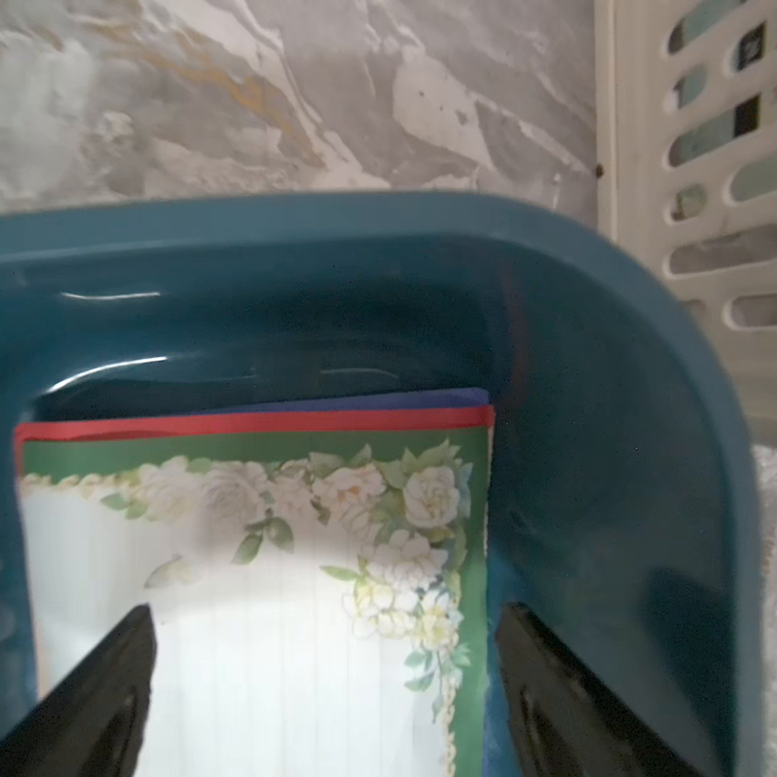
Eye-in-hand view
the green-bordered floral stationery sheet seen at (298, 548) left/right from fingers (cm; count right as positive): -0.9
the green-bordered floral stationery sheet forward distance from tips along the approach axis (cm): 1.9
